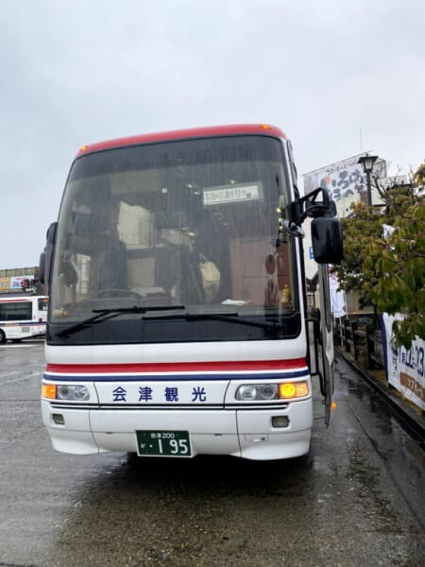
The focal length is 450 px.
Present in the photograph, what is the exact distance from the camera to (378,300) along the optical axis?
3576 mm

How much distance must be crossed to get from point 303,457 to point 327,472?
44 centimetres

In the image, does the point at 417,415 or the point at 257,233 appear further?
the point at 417,415

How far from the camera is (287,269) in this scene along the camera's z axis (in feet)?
11.8

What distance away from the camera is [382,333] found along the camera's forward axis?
27.3ft

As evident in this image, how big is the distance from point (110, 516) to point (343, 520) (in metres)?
1.82

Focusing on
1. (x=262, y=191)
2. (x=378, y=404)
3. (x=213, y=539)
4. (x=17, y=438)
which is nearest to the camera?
(x=213, y=539)

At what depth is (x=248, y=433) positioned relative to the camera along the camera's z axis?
3.37 meters

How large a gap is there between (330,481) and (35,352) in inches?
725

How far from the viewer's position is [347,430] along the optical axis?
19.9 feet

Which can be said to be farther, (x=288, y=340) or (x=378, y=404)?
(x=378, y=404)

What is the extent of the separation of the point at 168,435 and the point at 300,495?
4.42 feet

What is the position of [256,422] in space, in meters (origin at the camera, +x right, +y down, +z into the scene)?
(0.33, 1.05, 3.35)

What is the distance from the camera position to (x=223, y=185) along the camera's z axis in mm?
3781

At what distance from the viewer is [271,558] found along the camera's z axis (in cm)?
291

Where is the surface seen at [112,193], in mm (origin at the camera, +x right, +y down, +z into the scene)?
(-889, -804, 3979)

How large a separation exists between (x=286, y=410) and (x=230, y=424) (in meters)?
0.43

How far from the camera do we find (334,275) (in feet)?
52.4

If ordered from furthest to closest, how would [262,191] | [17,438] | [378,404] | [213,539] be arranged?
[378,404]
[17,438]
[262,191]
[213,539]

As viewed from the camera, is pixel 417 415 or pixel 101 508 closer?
pixel 101 508

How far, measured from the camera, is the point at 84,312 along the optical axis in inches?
146

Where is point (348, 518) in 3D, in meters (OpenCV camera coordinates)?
(1.04, 1.80, 3.43)

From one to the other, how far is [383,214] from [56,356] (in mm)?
10734
